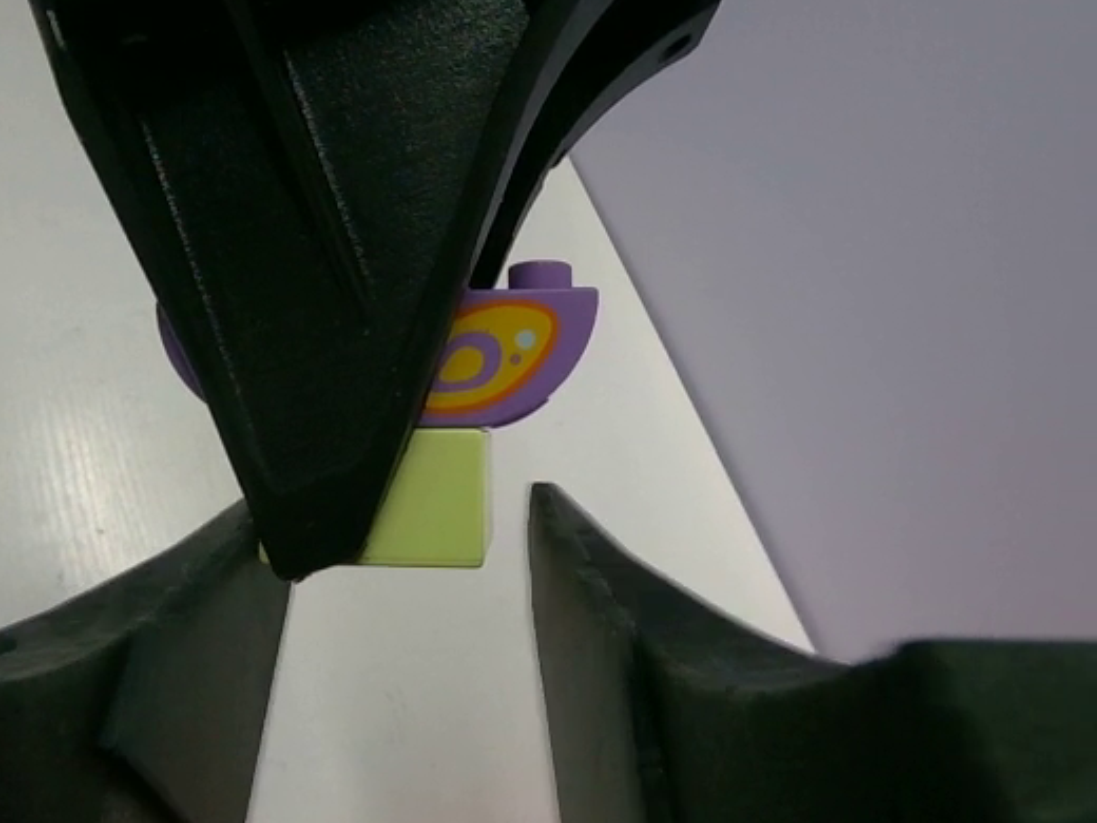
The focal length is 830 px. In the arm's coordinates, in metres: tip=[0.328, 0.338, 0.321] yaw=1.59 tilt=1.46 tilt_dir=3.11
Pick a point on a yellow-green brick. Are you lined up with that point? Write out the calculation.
Yellow-green brick: at (427, 499)
Spot straight below the gripper: (409, 499)
Offset right in the picture ≈ -0.009 m (as if seen from straight overhead; perspective puts the point's pixel right of the landing spot)
Offset up in the picture ≈ -0.016 m
Picture right, in the arm's axes = (cos(yaw), sin(yaw)) = (cos(1.59), sin(1.59)) = (-0.019, 1.000)
Picture up, in the arm's axes = (-sin(yaw), cos(yaw)) = (-1.000, -0.019)
Move = offset right * picture right + offset up * picture up = -0.009 * (-0.019, 1.000) + (-0.016) * (-1.000, -0.019) = (0.016, -0.009) m
New position = tip + move = (0.328, 0.338) + (0.016, -0.009) = (0.344, 0.329) m
Length of the move = sqrt(0.016^2 + (-0.009)^2) = 0.018 m
Lined up (within 0.02 m)? 0.018 < 0.02, so yes
